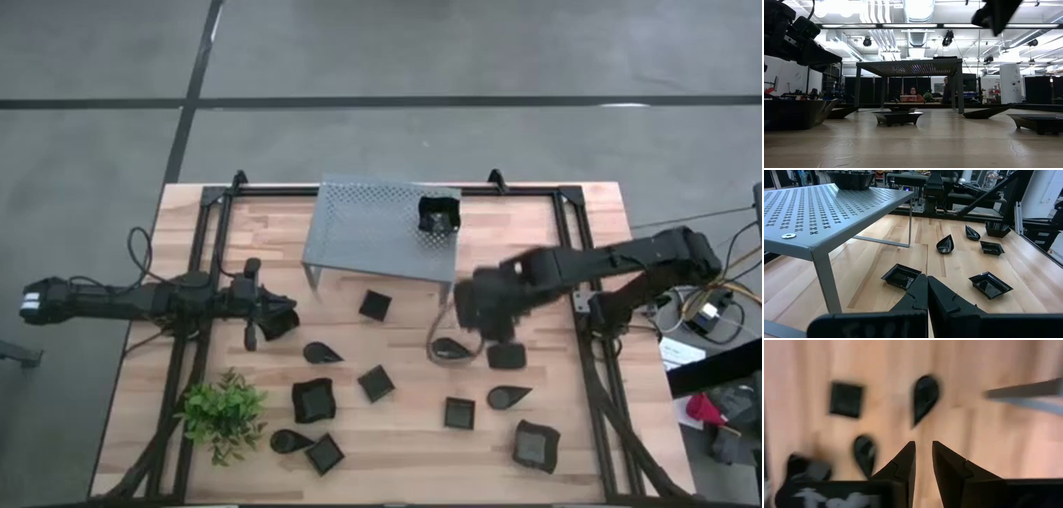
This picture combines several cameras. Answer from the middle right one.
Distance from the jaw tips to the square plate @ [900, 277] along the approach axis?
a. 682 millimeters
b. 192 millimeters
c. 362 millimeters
b
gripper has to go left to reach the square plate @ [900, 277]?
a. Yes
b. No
a
